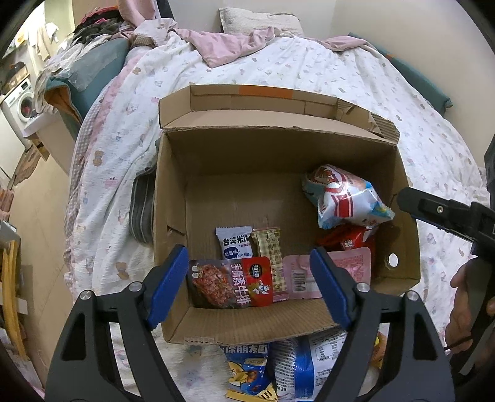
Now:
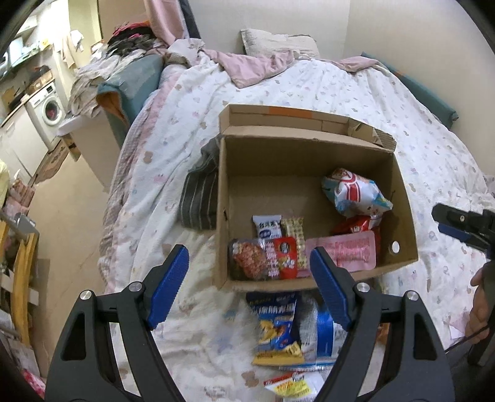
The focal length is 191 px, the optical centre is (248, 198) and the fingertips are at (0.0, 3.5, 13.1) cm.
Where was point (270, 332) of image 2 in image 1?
[240, 374]
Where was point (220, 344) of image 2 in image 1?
[189, 378]
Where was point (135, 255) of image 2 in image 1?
[93, 275]
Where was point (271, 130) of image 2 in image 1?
[240, 116]
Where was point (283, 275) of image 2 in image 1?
[255, 302]
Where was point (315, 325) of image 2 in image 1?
[292, 370]
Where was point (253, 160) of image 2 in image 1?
[211, 157]
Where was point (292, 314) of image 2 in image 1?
[265, 358]
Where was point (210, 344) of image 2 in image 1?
[177, 378]
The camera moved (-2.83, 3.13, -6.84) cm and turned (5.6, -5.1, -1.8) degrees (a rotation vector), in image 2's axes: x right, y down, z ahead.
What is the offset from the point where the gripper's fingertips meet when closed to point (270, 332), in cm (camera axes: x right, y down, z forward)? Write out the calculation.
Same point in image 1: (240, 374)
Lens distortion: too large to triangulate
Estimated depth ≈ 17.7 cm
Right of the camera ≈ 2.5 cm
Down from the camera ≈ 15.2 cm
Offset = (right, down, depth) - fingertips = (2.5, 15.2, 17.7) - (0.0, 3.5, 13.1) = (2.5, 11.7, 4.6) cm
Between the fingers? no
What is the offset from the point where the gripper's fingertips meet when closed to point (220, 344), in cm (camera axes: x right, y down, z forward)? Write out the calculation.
Same point in image 1: (189, 378)
Lens distortion: too large to triangulate
Estimated depth ≈ 19.3 cm
Right of the camera ≈ -3.6 cm
Down from the camera ≈ 19.0 cm
Offset = (right, down, depth) - fingertips = (-3.6, 19.0, 19.3) - (0.0, 3.5, 13.1) = (-3.6, 15.5, 6.2) cm
Between the fingers? no
